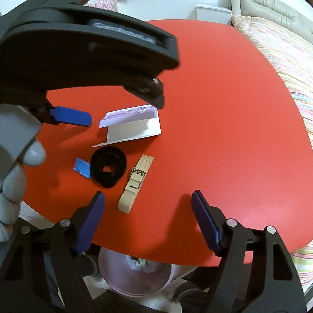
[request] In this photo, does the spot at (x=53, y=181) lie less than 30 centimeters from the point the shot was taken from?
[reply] yep
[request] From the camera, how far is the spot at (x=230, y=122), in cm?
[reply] about 15.7 centimeters
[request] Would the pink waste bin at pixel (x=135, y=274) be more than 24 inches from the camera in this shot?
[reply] nope
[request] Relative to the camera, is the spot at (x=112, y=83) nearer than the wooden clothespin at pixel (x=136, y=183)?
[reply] yep
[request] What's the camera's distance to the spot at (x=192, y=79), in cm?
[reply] about 19.8 centimeters
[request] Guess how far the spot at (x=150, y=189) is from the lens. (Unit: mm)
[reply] about 135 millimeters
